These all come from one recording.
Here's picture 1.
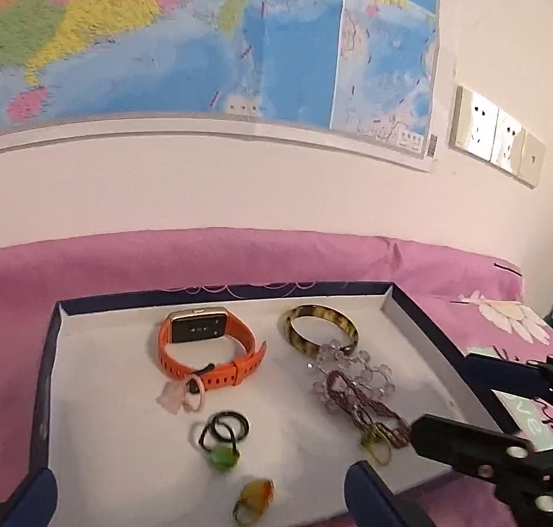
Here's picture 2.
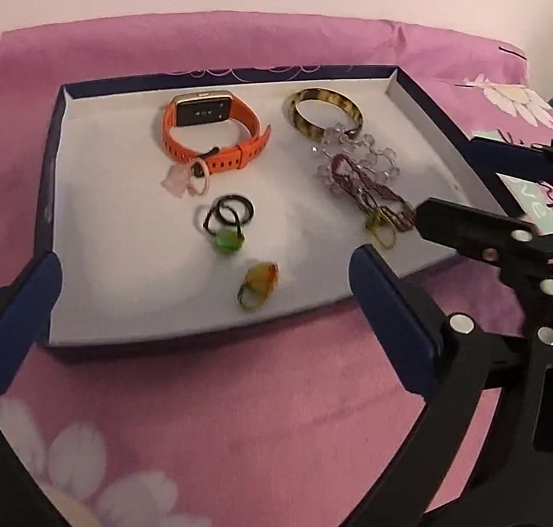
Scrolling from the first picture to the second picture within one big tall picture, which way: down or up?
down

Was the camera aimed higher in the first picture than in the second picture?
yes

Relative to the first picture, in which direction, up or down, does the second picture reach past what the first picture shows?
down

